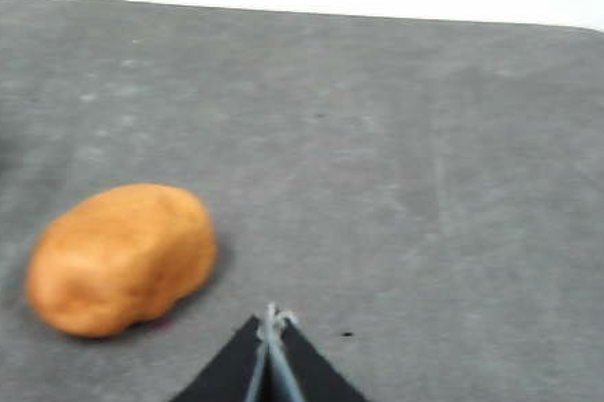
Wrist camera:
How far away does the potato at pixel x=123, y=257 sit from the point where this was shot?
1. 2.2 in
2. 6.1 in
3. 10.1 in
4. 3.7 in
3
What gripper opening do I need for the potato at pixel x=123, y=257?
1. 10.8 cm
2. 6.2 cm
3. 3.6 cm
2
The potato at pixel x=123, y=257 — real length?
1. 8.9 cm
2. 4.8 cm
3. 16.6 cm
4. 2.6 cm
1
